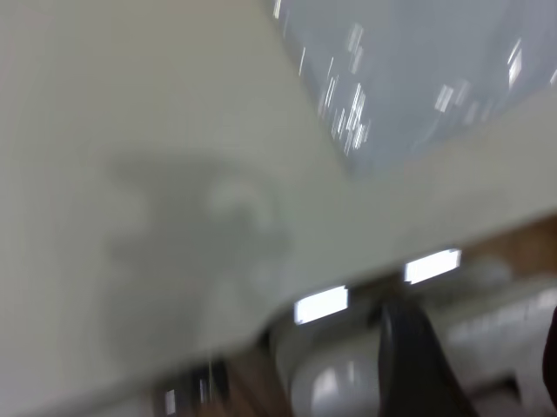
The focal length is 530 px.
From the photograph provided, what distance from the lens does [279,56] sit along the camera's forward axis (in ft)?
1.680

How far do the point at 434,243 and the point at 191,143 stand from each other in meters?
0.269

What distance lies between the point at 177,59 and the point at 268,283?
0.231m

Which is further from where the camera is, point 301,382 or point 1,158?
point 301,382

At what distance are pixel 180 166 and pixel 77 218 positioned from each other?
4.11 inches

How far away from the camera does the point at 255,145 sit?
0.515 m

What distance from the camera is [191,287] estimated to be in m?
0.514

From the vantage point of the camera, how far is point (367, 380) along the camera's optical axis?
3.302ft

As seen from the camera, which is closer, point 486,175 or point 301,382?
point 486,175

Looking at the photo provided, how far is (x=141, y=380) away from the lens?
0.512 meters

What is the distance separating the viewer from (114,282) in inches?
19.69

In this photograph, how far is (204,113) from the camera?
0.504m

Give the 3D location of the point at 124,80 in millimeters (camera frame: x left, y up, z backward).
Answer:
(145, 123, -490)

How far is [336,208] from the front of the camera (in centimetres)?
53.5

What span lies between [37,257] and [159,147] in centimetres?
14.8

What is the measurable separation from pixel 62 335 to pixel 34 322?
27mm

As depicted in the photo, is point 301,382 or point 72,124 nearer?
point 72,124

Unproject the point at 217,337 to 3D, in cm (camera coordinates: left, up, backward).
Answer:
(6.6, -12.0, -52.3)

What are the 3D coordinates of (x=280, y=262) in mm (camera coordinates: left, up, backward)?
(4, -48, -529)

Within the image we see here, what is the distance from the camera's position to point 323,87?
52.0cm

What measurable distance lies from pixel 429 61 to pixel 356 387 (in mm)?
670
